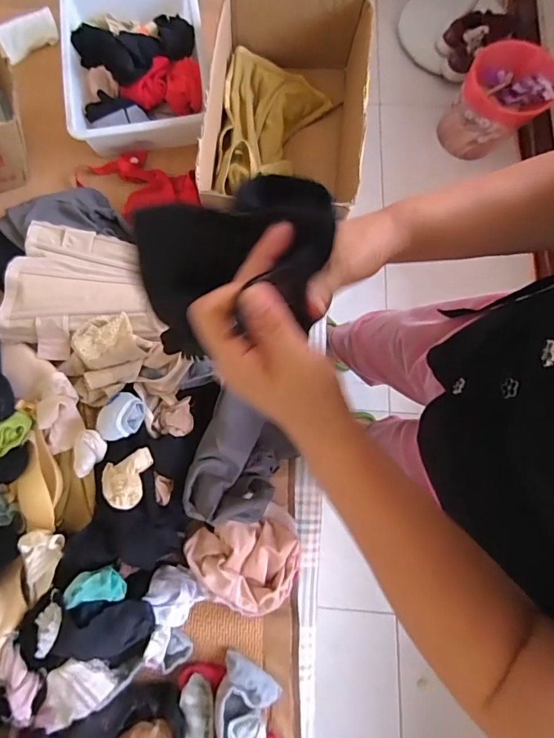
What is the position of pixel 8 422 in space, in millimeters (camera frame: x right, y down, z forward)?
(-436, 82, 658)

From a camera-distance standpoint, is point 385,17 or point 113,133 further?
point 385,17

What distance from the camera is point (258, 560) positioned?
0.753 metres

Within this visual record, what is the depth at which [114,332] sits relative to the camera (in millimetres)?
689

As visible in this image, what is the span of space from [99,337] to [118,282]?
0.112 meters

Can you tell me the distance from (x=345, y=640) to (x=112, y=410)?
106.5 centimetres

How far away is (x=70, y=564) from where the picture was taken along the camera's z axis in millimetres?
659

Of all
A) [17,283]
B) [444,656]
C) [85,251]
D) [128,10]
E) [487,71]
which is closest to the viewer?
[444,656]

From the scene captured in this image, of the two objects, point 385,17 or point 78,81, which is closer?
point 78,81

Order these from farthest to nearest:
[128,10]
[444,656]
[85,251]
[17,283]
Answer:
[128,10] > [85,251] > [17,283] > [444,656]

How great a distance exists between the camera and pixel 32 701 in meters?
0.656

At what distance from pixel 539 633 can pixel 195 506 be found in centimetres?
47.5

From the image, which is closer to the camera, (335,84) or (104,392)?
(104,392)

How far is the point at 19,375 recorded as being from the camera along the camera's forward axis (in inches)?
27.54

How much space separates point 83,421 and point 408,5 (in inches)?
65.15

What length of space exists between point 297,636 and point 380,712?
758 mm

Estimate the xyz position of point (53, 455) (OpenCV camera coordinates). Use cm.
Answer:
(-37.5, 13.6, 69.5)

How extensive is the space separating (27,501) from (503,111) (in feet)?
4.739

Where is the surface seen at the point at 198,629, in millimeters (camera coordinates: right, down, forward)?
(-140, 401, 750)

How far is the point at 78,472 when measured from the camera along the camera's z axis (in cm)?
69.3

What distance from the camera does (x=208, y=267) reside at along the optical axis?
291 mm

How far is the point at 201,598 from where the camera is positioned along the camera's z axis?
0.739 m

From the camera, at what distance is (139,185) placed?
0.831 meters
